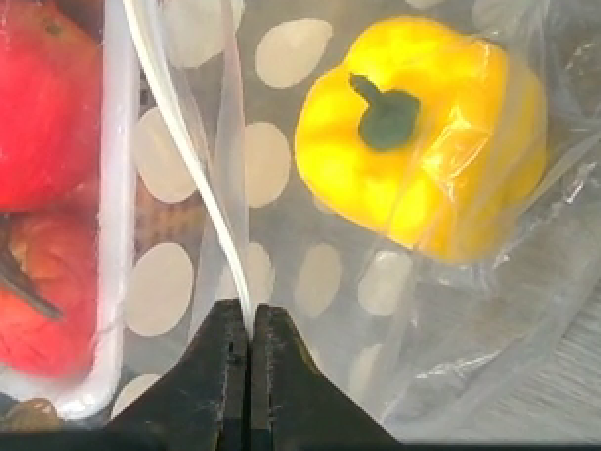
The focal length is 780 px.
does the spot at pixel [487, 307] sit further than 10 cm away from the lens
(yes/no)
Yes.

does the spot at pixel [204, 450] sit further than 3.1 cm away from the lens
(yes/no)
Yes.

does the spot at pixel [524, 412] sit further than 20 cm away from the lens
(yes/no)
Yes.

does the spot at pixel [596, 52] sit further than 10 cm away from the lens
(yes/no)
Yes.

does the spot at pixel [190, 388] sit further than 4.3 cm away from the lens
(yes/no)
Yes.

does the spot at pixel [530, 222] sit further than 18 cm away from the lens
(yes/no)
Yes.

